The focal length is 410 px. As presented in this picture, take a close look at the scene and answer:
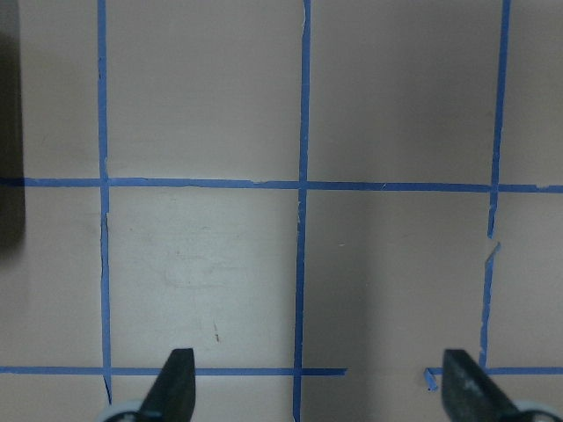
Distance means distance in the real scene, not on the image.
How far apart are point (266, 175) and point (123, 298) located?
234 millimetres

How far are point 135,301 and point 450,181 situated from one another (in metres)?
0.420

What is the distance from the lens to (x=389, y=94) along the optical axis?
1.627 feet

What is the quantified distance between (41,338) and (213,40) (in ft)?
1.384

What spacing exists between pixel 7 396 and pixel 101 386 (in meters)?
0.119

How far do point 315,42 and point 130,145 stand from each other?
25.3 centimetres

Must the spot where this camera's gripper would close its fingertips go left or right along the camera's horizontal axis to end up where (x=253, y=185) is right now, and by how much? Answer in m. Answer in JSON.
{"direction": "left", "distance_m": 0.049}

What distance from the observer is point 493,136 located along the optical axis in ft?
1.658

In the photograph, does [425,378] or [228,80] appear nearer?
[228,80]

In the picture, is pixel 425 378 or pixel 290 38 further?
pixel 425 378

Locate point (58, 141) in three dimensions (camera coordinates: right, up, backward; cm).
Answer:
(-26.9, 8.5, -48.6)

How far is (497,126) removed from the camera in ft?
1.654

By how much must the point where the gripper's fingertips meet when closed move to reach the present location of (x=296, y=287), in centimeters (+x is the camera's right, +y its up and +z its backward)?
(0.3, -3.6, -35.2)

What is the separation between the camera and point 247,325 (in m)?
0.515

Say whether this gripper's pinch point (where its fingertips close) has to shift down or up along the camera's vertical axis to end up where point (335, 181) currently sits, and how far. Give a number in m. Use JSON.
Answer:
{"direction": "up", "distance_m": 0.096}

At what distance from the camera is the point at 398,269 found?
0.515 m

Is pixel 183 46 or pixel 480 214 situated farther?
pixel 480 214

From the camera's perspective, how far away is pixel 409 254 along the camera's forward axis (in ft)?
1.688

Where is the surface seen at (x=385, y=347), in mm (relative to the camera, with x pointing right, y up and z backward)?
(131, -174, -524)

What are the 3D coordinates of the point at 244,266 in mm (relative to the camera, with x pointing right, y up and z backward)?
(-49, -67, -508)

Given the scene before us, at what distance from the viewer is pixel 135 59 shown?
481 mm

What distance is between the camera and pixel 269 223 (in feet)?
1.655

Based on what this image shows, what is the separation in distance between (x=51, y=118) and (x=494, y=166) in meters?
0.542

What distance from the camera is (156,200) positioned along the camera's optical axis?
1.630 feet

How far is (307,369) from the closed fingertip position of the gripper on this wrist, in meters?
0.390
